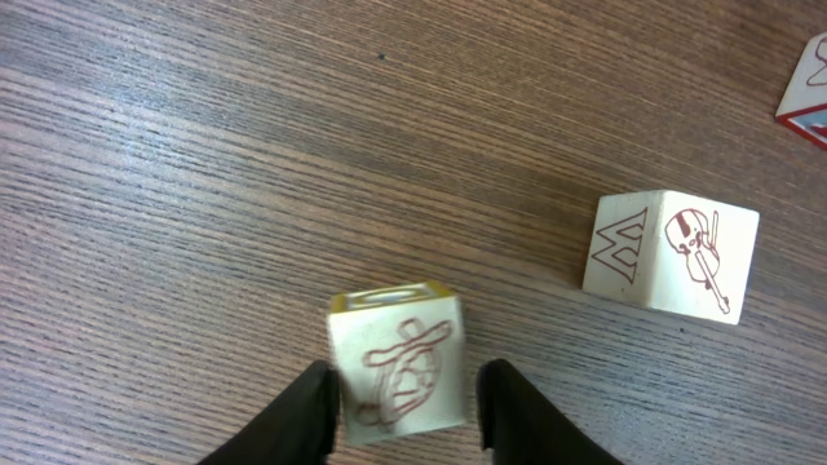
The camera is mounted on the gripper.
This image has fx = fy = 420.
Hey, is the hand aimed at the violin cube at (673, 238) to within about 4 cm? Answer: No.
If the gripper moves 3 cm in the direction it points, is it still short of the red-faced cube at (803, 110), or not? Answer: Yes.
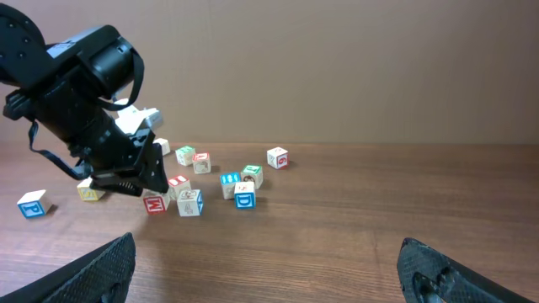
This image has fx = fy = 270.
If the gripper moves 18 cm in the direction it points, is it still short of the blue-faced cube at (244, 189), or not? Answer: Yes.
